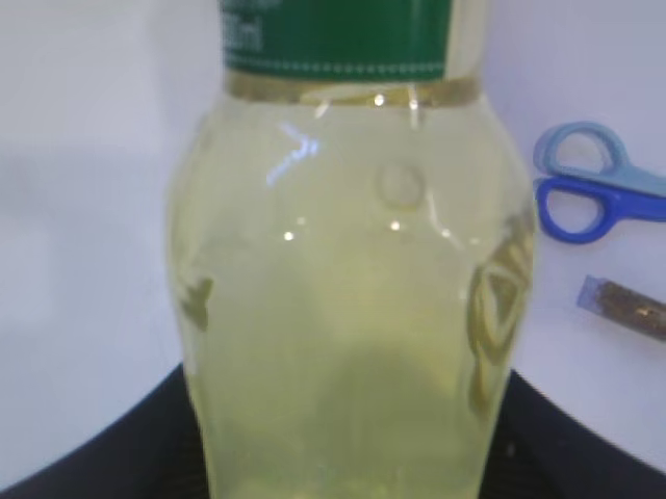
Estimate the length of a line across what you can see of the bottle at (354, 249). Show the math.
Actual size ≈ 16.0 cm
Opposite edges: (170, 249), (531, 249)
Apparent size = 531 − 170 = 361 px
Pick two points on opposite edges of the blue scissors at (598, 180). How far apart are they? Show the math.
Actual size ≈ 5.0 cm
Opposite edges: (585, 122), (609, 229)
Apparent size = √((609 − 585)² + (229 − 122)²) = 110 px
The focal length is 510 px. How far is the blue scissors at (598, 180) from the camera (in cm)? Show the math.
Distance from the camera = focal length × actual size ÷ apparent size = 510 × 5.0 ÷ 110 = 23.2 cm
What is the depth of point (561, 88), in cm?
23.8
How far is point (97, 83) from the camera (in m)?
0.245
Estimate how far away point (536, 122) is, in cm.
23.5
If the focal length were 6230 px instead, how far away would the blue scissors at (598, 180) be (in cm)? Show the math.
Distance from the camera = focal length × actual size ÷ apparent size = 6230 × 5.0 ÷ 110 = 283.2 cm
